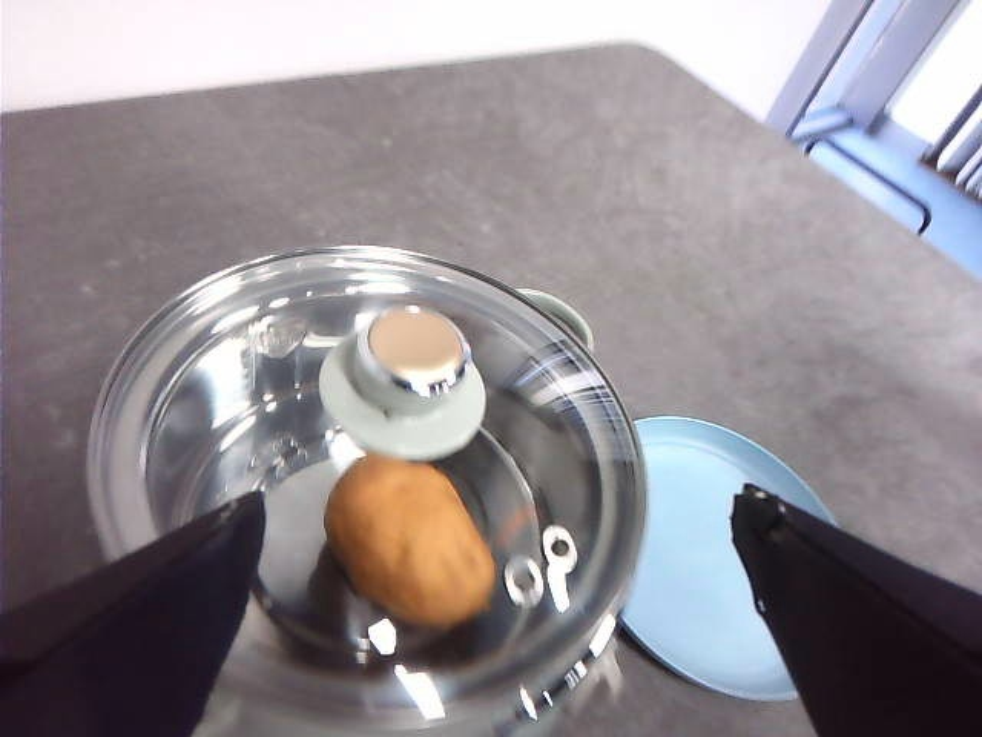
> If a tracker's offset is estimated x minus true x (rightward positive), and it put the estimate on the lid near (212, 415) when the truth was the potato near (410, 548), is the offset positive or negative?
Negative.
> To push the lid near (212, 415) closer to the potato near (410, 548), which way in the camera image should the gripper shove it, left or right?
Right.
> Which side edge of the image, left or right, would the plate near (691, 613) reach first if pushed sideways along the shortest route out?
Right.
